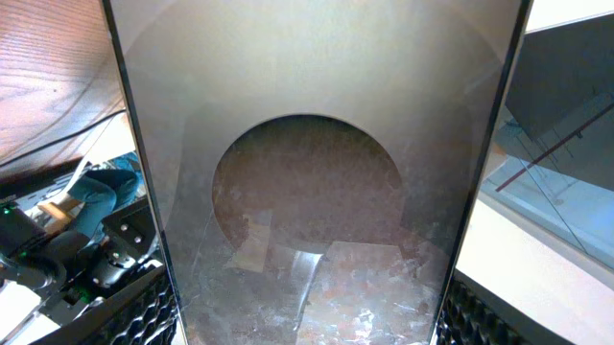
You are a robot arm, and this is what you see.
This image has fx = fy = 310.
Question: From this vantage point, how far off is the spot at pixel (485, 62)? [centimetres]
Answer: 7.0 cm

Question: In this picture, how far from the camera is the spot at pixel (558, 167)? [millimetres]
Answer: 993 mm

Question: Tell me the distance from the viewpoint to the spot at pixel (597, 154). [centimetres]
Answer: 81.7 cm

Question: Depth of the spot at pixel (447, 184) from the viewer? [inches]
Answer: 3.3 in

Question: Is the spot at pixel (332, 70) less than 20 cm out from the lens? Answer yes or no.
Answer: Yes

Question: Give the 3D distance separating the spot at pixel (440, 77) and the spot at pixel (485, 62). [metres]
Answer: 0.010 m

